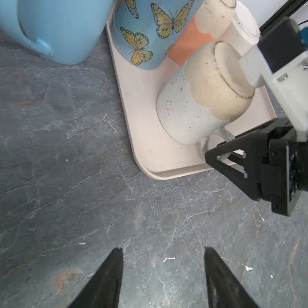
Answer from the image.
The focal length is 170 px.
> What left/right and up/down correction puts the tray near (146, 149) dead ahead of the jaws? Reply in plain English.
That's 19 millimeters to the left and 2 millimeters up.
> What left/right and up/down correction puts the speckled white mug near (201, 93) dead ahead of the jaws? Reply in plain English.
That's 42 millimeters to the right and 63 millimeters up.
> Along the approach axis only, how far from the fingertips to the tray near (146, 149)? Reply in plain English.
Roughly 129 millimeters.
> How far ahead of the fingertips, along the approach axis, is the speckled white mug near (201, 93)? Reply in plain English.
I'd say 125 millimeters.
